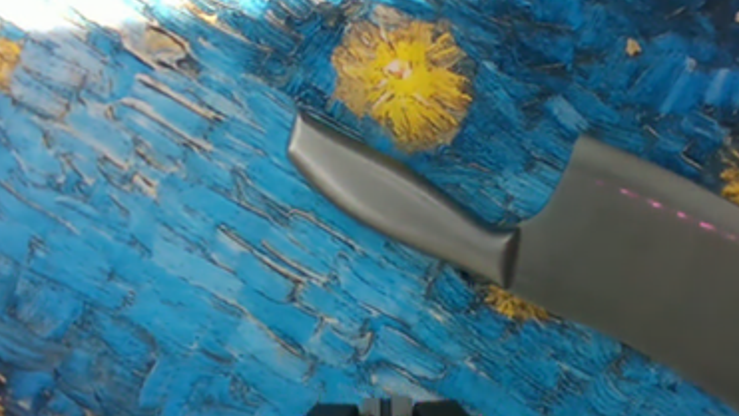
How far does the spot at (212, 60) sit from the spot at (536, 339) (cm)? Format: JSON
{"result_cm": 19.9}

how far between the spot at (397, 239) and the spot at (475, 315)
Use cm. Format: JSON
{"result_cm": 5.3}

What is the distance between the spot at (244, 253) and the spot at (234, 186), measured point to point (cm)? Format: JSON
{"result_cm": 3.2}

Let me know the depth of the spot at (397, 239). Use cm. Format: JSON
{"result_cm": 41.1}

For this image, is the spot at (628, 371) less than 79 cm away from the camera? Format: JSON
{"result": true}

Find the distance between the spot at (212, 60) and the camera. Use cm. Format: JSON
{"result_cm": 41.4}

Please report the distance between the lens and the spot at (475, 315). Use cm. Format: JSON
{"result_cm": 42.2}

